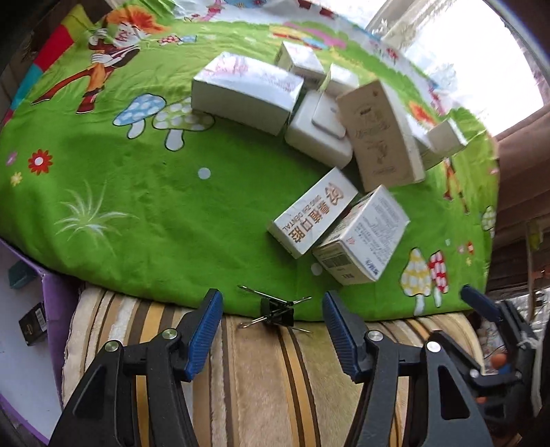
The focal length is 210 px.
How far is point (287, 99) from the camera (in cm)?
14.9
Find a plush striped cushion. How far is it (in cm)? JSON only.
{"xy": [261, 378], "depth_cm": 9.9}
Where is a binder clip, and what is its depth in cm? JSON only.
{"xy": [276, 311], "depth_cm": 12.8}
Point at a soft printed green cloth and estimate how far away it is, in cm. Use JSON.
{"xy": [154, 206], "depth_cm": 13.4}
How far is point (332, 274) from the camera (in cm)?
15.8
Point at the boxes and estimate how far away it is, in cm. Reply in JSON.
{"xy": [311, 213], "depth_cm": 14.8}
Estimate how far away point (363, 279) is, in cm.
12.9
